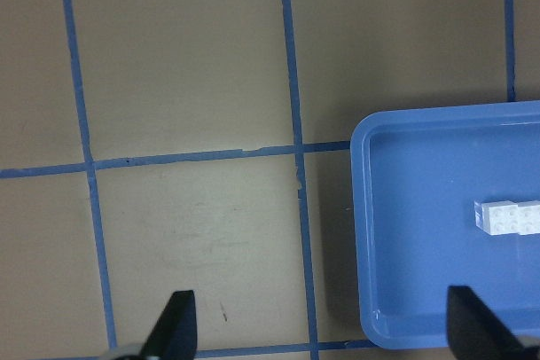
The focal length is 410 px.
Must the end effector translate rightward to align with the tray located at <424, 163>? yes
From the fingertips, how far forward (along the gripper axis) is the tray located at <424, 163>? 0.310 meters
